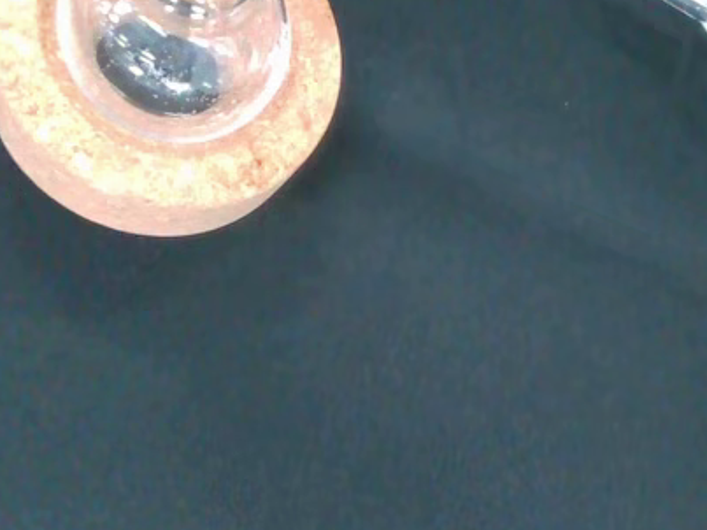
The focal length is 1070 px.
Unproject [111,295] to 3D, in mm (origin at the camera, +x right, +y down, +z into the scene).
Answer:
(-57, 7, 260)

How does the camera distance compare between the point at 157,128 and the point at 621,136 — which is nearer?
the point at 157,128

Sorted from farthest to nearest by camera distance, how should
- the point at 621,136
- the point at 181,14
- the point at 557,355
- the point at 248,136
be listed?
the point at 621,136 → the point at 557,355 → the point at 248,136 → the point at 181,14

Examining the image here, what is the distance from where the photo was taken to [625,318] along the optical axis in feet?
1.01

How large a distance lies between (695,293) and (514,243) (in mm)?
62

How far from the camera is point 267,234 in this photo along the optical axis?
276mm

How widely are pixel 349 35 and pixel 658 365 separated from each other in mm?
129

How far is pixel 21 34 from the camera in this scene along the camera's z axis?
0.23 m

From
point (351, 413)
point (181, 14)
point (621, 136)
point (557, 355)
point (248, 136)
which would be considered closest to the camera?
point (181, 14)

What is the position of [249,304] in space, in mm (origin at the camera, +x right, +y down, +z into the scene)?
(-26, 10, 270)

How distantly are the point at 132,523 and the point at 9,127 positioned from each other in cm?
9.3

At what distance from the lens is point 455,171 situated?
0.975 ft

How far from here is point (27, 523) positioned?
0.24m

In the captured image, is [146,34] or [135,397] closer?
[146,34]

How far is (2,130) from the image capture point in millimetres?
250

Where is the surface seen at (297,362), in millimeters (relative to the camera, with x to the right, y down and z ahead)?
(-14, 25, 271)

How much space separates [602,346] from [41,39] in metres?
0.17

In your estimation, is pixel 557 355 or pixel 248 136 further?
pixel 557 355

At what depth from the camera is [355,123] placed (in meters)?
0.29

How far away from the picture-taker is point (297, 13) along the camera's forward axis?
0.26 meters

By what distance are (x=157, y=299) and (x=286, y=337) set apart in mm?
33

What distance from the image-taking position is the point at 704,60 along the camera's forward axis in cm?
33.5
